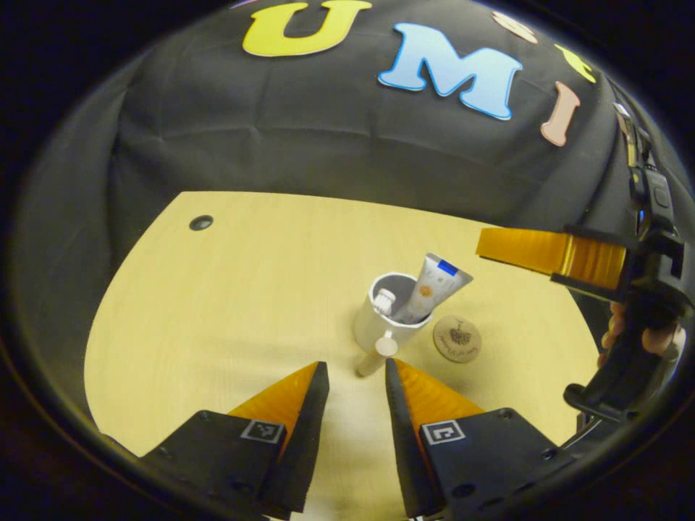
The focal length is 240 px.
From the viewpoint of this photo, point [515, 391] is 10 inches away.
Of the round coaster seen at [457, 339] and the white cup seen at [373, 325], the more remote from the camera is the round coaster.
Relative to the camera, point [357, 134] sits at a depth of 20 inches.
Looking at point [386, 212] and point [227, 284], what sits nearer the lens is point [227, 284].
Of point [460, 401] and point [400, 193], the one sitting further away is point [400, 193].
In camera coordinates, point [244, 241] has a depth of 17 inches.
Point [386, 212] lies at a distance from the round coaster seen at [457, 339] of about 16 inches.
